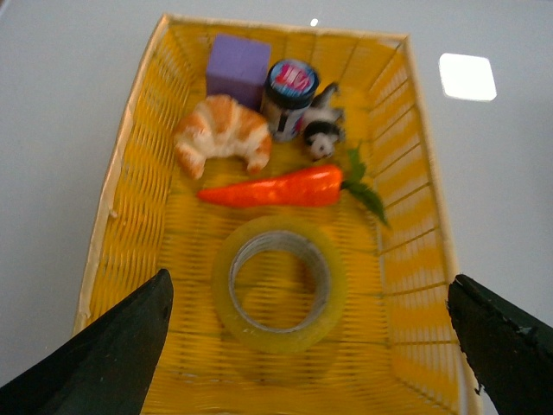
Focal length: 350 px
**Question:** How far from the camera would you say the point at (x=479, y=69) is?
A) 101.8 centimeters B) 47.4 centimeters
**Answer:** B

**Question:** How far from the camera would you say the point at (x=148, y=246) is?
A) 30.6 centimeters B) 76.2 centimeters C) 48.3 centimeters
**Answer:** A

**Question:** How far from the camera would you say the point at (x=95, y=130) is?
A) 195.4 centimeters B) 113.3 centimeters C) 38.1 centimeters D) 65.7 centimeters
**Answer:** C

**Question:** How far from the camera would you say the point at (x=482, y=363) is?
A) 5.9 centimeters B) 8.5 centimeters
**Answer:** B

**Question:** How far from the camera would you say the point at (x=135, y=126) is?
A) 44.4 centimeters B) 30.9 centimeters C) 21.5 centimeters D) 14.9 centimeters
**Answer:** B

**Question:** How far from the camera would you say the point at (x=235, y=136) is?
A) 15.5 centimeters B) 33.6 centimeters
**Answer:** B

